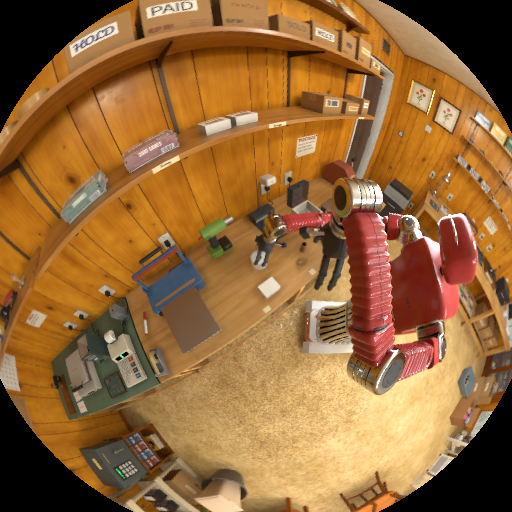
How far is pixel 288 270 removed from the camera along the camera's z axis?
899 mm

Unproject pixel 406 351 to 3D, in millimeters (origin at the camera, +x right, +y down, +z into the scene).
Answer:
(324, 206, 224)

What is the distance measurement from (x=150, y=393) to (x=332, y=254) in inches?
75.31

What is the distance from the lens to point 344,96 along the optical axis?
0.721 metres

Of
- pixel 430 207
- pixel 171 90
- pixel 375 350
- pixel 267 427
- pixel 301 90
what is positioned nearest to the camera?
pixel 375 350

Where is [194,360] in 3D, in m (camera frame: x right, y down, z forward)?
(-0.296, 0.504, 0.681)

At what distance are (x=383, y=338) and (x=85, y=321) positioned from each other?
153.4cm

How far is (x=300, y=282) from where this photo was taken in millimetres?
861

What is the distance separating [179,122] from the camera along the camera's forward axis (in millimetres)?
461

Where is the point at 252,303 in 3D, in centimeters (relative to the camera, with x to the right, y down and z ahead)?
(-1.7, 23.4, 82.0)

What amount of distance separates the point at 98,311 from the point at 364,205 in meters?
1.424

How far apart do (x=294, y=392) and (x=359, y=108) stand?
2.252m

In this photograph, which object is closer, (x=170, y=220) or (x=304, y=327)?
(x=170, y=220)

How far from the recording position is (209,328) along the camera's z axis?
695mm

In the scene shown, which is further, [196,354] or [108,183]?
[196,354]

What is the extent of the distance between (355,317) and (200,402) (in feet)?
5.530

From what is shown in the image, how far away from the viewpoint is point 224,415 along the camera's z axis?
1058 millimetres

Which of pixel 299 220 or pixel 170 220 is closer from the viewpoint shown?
pixel 299 220

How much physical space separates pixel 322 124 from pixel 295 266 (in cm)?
99.6

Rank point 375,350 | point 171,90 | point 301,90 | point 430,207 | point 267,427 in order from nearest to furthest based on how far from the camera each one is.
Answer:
point 375,350 → point 171,90 → point 301,90 → point 267,427 → point 430,207

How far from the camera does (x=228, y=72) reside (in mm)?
381

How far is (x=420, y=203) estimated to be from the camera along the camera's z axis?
1577 millimetres

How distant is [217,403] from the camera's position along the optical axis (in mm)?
1124
